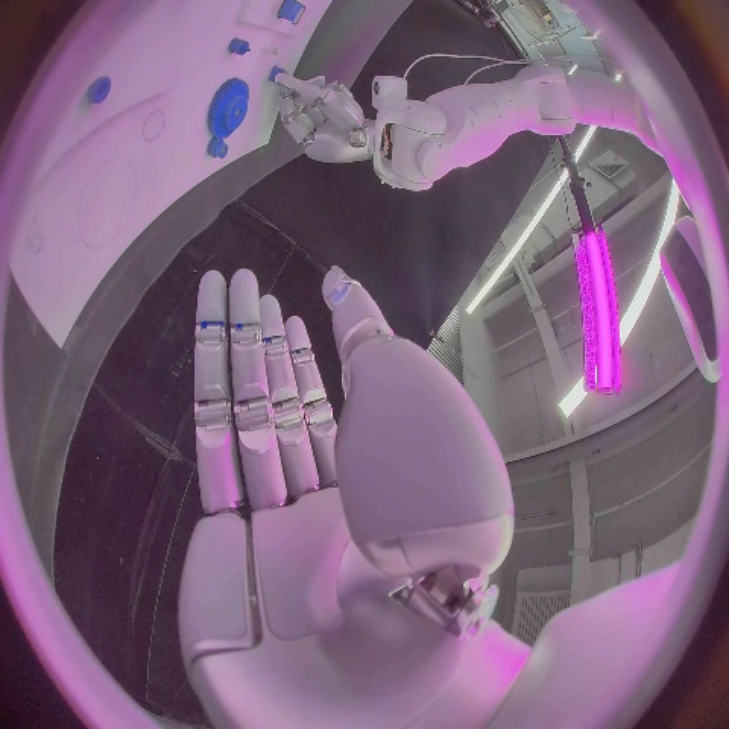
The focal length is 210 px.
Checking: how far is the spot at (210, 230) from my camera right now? Close to 62.5 cm.
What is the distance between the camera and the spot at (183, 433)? 50.2 cm, roughly.
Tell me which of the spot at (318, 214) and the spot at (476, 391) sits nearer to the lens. The nearer one is the spot at (318, 214).
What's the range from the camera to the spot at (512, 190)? Roughly 88.4 cm from the viewpoint.
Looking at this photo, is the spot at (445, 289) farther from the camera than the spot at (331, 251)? Yes.
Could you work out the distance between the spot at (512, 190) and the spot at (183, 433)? Looks like 189.3 cm.
